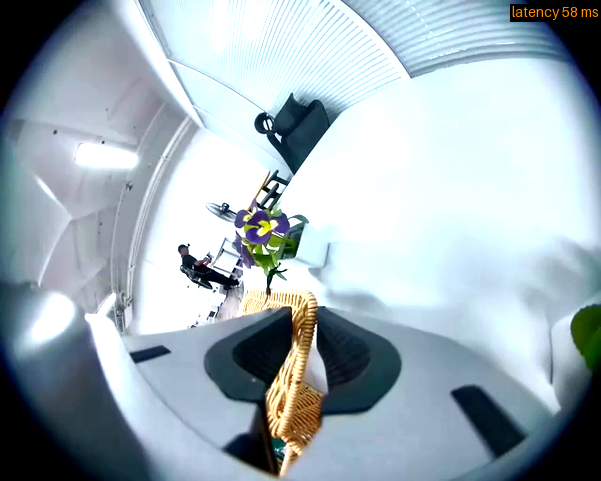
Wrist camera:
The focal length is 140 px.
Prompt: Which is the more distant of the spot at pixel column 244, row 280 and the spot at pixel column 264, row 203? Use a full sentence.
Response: Ranking the spot at pixel column 244, row 280 and the spot at pixel column 264, row 203 by depth, the farther comes out as the spot at pixel column 264, row 203.

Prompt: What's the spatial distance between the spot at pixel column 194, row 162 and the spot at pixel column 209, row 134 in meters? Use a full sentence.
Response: From the spot at pixel column 194, row 162 to the spot at pixel column 209, row 134 it is 0.70 m.

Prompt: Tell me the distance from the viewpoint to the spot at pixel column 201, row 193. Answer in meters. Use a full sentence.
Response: The distance from the camera to the spot at pixel column 201, row 193 is 2.80 m.

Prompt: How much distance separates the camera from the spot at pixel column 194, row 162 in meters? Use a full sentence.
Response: Along the camera's viewing axis, the spot at pixel column 194, row 162 is 2.51 m out.

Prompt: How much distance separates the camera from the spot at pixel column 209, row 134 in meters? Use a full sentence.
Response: The spot at pixel column 209, row 134 has a depth from the camera of 2.41 m.

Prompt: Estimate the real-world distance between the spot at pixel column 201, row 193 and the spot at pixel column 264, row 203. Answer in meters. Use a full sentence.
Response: The vector from the spot at pixel column 201, row 193 to the spot at pixel column 264, row 203 has a length of 2.73 m.

